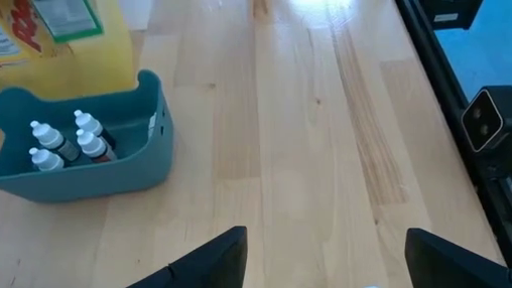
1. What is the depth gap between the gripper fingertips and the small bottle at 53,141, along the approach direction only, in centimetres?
19.2cm
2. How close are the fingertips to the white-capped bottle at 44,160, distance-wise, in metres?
0.277m
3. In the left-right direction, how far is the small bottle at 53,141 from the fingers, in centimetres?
23.1cm to the left
